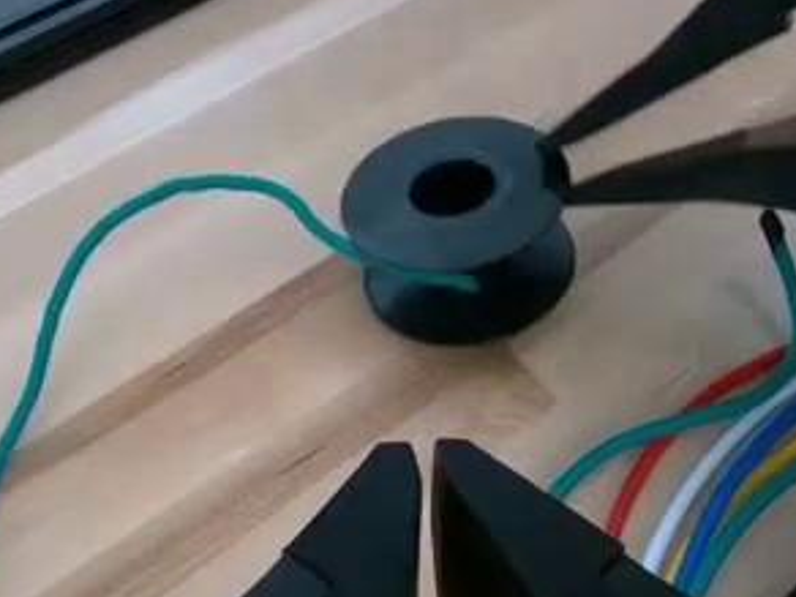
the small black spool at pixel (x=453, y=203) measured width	0.058 metres
